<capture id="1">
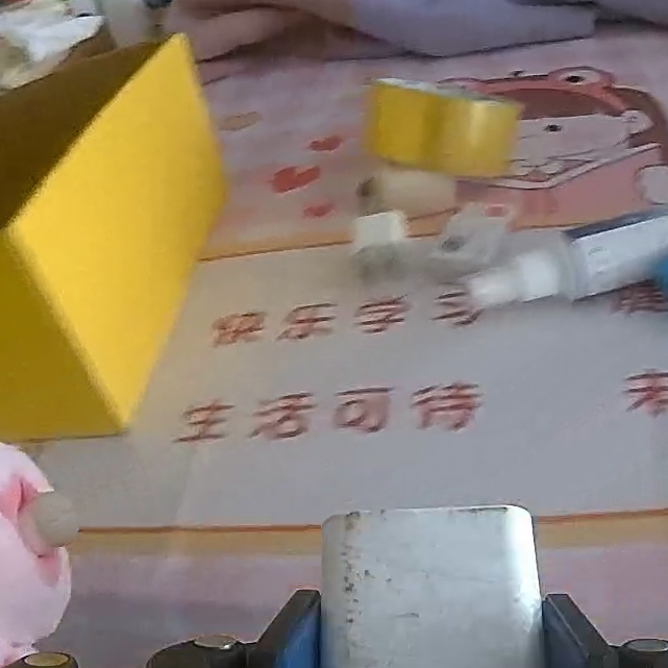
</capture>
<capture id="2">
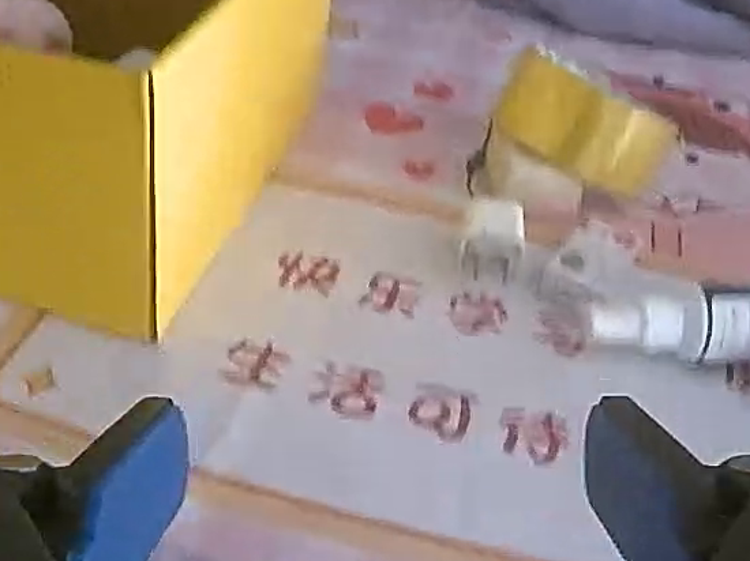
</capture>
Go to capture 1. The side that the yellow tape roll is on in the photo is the right.
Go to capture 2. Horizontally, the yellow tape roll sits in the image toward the right.
